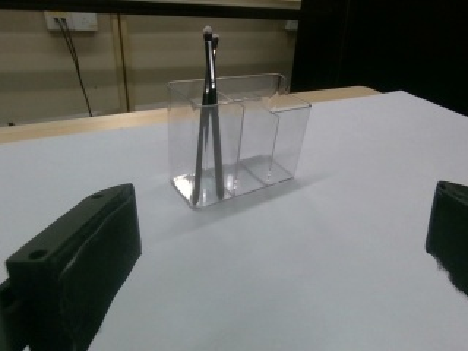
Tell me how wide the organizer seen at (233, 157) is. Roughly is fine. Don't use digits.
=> Thirteen centimetres.
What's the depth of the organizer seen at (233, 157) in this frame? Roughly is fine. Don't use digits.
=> Twenty-eight centimetres.
